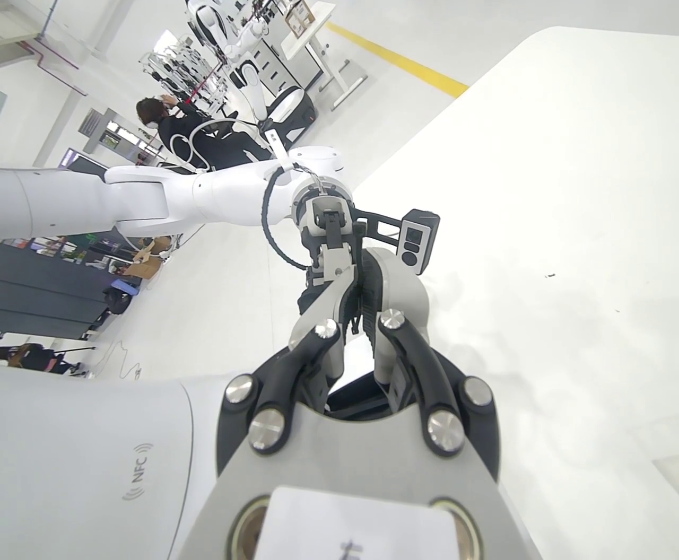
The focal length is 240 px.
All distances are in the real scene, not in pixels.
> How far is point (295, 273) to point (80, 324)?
The Euclidean distance from point (295, 273) to point (80, 324) measures 4.38 m.
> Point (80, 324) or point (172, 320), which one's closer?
Comparing how far point (172, 320) and point (80, 324) are from the camera, the nearer is point (172, 320).
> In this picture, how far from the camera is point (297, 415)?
Along the camera's viewing axis, point (297, 415) is 0.06 m out.
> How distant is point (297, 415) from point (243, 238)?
distance from point (243, 238) to point (297, 415) is roughly 2.77 m
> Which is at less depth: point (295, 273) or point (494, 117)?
Between point (295, 273) and point (494, 117), the one more in the foreground is point (494, 117).
